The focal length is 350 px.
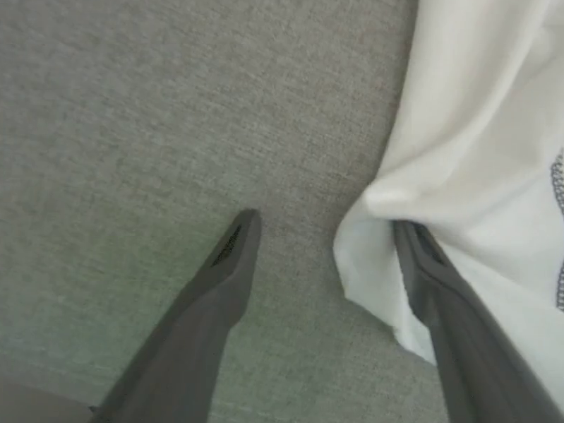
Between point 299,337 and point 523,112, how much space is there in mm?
113

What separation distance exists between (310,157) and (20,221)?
9.3 cm

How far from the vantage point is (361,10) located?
0.382ft

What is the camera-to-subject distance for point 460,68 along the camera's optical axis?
0.112 meters

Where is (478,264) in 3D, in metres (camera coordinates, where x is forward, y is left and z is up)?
(0.122, -0.072, -0.020)

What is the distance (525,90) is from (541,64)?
0.012 m

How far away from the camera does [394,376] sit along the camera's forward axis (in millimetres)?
135

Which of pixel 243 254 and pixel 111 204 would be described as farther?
pixel 111 204

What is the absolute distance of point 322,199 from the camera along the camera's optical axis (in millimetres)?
119

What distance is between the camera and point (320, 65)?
0.380 ft

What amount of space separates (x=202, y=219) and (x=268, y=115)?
1.60 inches

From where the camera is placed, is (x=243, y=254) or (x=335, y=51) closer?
(x=243, y=254)

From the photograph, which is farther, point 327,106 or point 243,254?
point 327,106

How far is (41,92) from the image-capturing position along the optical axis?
109 millimetres

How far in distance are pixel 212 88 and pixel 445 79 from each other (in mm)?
79

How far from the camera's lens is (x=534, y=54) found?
0.111m

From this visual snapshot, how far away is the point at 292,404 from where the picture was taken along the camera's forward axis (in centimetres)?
13.2

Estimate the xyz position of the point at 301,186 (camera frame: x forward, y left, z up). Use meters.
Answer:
(0.118, -0.006, 0.009)

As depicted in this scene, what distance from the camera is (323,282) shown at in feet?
0.414

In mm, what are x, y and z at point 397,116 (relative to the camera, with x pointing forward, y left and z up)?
(117, -40, 33)

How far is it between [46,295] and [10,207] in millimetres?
30
